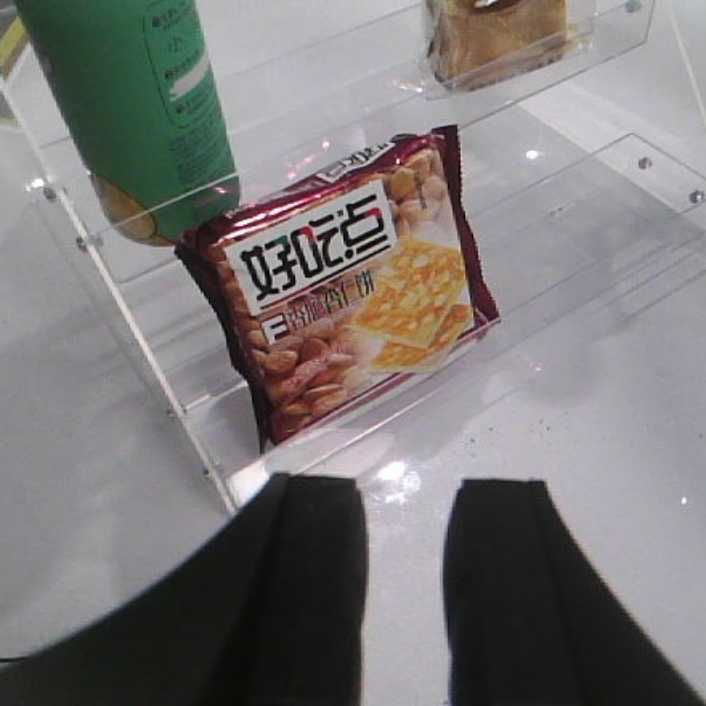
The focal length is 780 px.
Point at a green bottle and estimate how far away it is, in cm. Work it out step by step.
Position in the image: (125, 63)
Opposite edges: (70, 131), (211, 72)
Span in pixels = √((211 - 70)² + (131 - 72)²) = 153 px
Real span ≈ 6.3 cm
Depth = focal length · real span / span in pixels = 780 · 6.3 / 153 = 32.1 cm
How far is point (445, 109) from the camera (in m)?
0.407
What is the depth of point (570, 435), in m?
0.413
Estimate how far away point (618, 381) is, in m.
0.434
